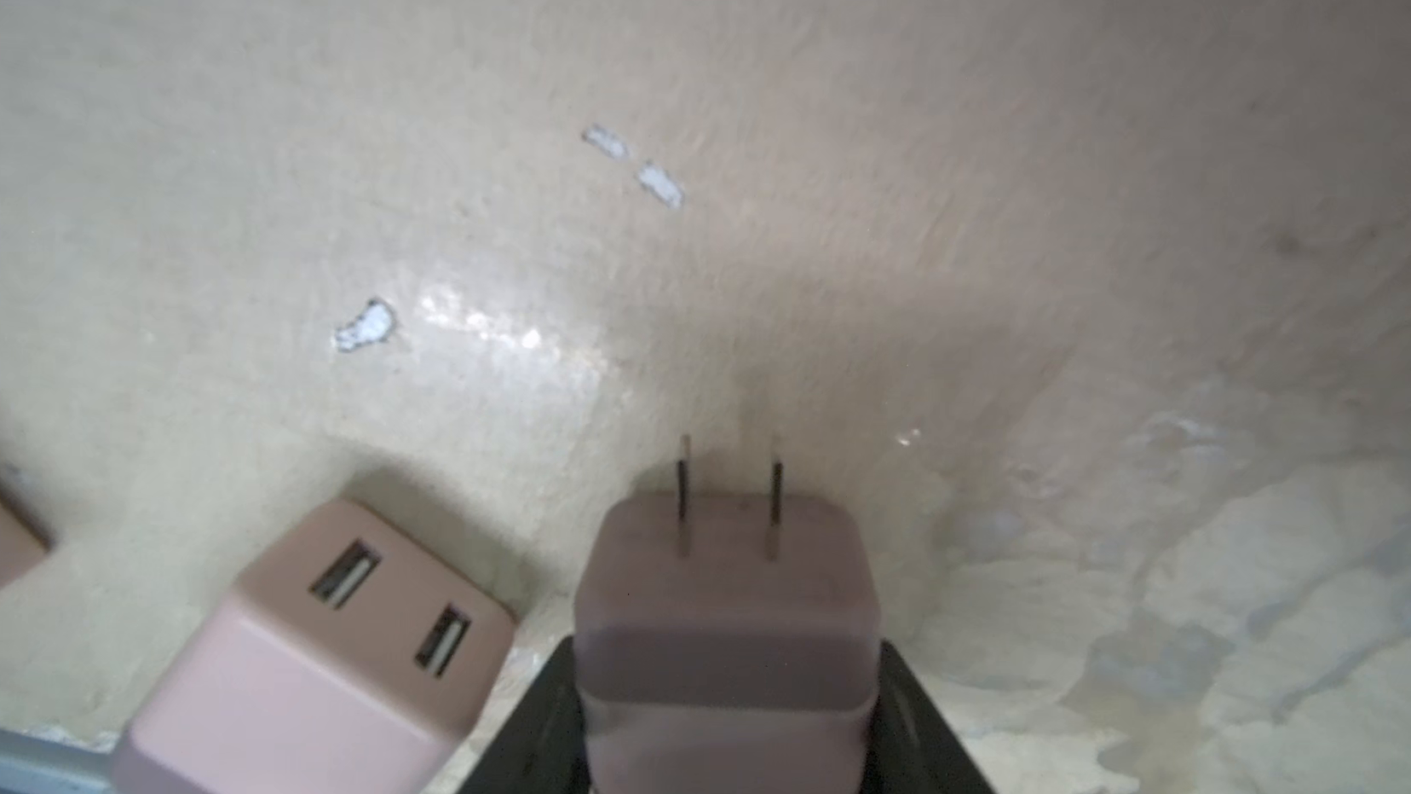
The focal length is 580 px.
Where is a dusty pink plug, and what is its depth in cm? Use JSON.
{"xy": [319, 697], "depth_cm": 8.2}
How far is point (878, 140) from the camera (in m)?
0.080
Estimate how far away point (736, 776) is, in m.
0.078
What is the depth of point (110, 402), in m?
0.098
